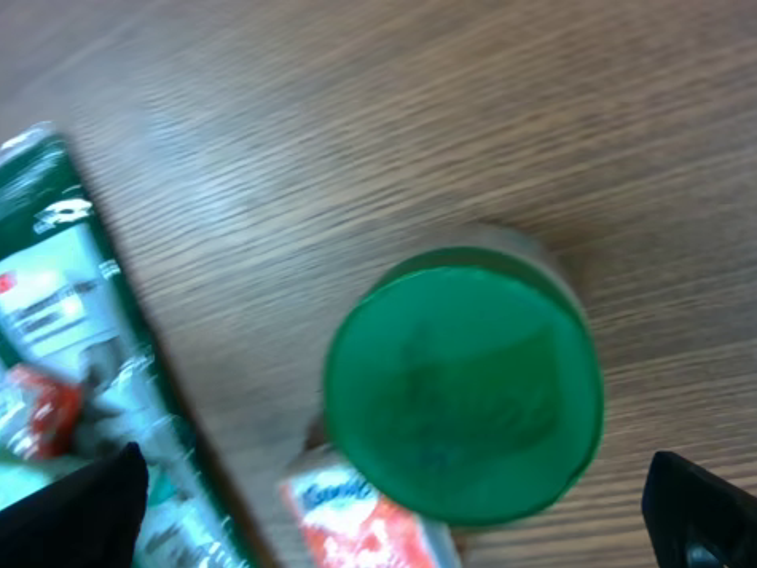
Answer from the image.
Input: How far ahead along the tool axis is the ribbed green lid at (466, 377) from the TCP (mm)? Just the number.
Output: 26
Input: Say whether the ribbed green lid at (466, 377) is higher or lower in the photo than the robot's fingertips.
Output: higher
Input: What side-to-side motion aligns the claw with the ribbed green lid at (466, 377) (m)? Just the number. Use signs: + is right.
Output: 0.016
